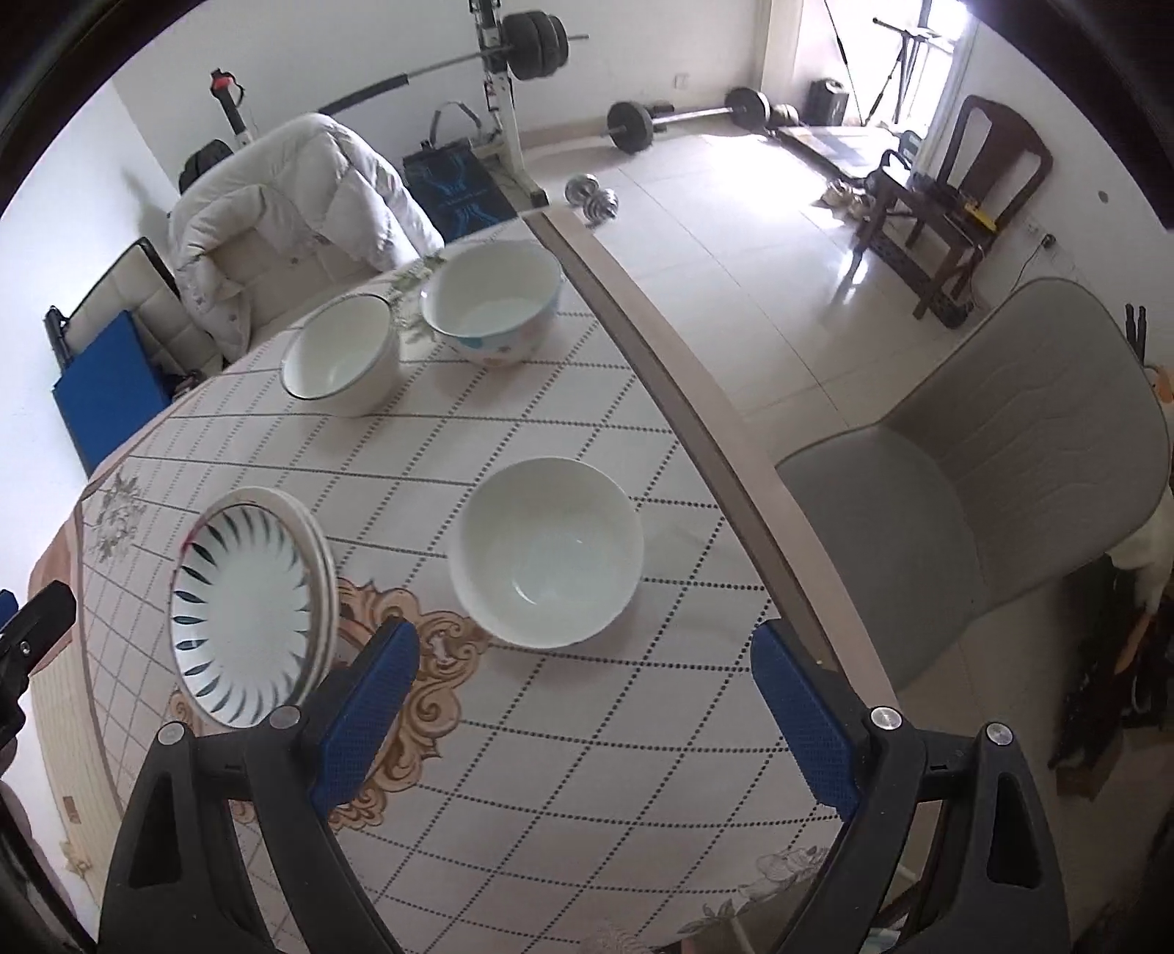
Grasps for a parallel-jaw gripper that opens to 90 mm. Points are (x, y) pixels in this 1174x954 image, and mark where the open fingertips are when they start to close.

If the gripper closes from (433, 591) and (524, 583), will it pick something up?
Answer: Yes

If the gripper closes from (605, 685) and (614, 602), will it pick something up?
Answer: No

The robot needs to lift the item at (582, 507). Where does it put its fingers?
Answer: [[591, 551], [668, 554]]

